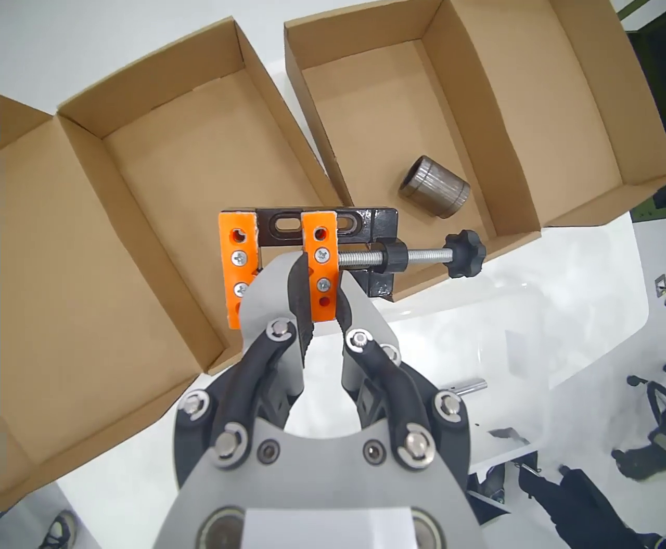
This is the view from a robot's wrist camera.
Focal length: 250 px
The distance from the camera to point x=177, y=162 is 30 cm.
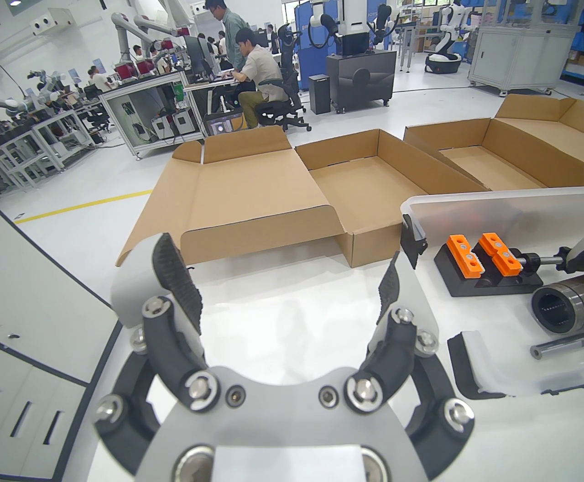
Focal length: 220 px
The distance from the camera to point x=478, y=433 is 17 cm.
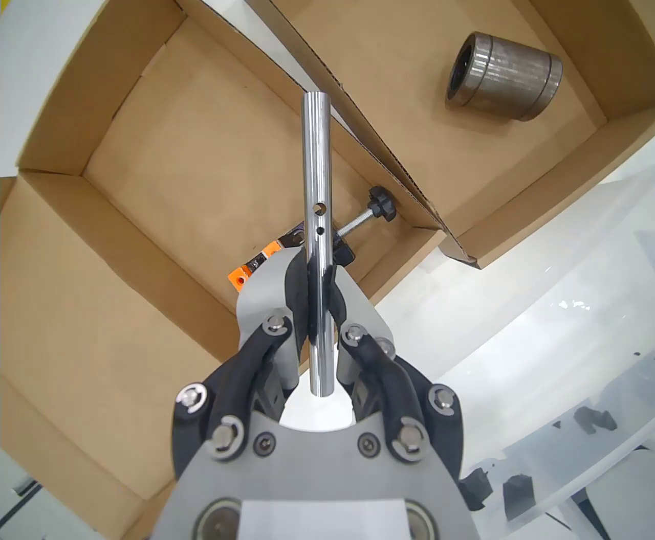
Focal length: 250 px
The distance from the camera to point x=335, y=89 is 17 cm.
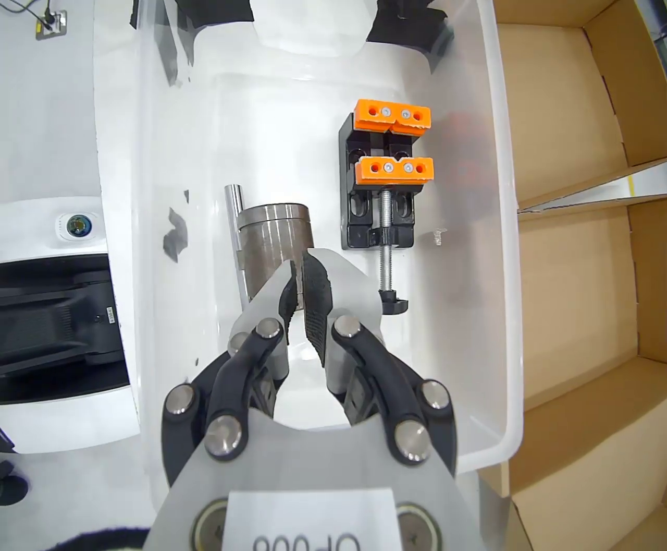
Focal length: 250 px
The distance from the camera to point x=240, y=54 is 21 cm.
